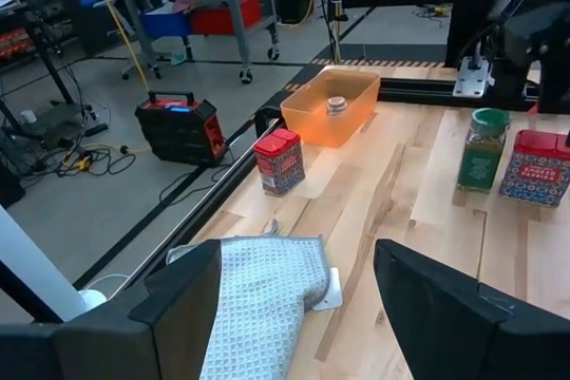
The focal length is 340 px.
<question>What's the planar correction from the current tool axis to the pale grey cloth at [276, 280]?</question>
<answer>left by 0.002 m, then down by 0.170 m</answer>
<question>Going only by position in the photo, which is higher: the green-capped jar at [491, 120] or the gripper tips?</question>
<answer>the green-capped jar at [491, 120]</answer>
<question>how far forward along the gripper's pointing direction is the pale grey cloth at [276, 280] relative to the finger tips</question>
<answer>0.235 m</answer>
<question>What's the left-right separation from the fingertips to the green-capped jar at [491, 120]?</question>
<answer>right by 0.263 m</answer>
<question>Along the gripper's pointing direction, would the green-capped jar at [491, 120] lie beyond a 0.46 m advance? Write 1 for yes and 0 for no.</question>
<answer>0</answer>
